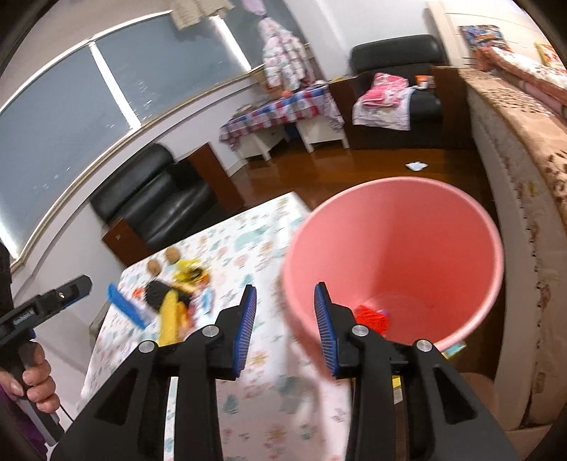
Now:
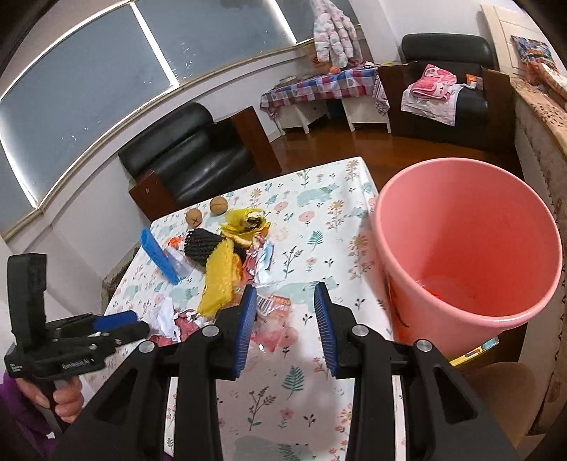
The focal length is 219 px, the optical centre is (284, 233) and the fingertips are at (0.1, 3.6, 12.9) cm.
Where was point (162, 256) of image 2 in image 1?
[128, 306]
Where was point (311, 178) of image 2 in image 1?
[248, 220]
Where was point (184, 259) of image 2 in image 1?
[146, 307]
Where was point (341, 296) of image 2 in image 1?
[266, 333]
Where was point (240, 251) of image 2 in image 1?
[185, 299]
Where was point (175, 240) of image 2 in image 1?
[138, 291]
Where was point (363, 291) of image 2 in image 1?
[280, 329]
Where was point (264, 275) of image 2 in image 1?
[204, 319]
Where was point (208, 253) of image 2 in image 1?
[160, 303]
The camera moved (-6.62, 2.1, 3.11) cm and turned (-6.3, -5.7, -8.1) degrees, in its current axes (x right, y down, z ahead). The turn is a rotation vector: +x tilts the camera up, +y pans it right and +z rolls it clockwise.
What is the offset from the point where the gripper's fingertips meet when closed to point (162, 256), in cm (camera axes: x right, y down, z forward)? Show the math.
In image 1: (128, 306)
Lens distortion: too large to triangulate
Depth ≈ 28.7 cm
Right of the camera ≈ -18.0 cm
Down from the camera ≈ 3.4 cm
From the fingertips = (right, down, depth) - fingertips = (-18.0, 3.4, 28.7) - (0.1, 3.6, 12.9) = (-18.1, -0.2, 15.8) cm
Would the fingertips close on that exact spot? no
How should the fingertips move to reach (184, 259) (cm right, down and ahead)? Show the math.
In image 1: (146, 307)
Lens distortion: too large to triangulate
Depth ≈ 30.3 cm
Right of the camera ≈ -15.0 cm
Down from the camera ≈ 3.8 cm
From the fingertips = (right, down, depth) - fingertips = (-15.0, 3.8, 30.3) - (0.1, 3.6, 12.9) = (-15.1, 0.2, 17.4) cm
Would the fingertips close on that exact spot? no
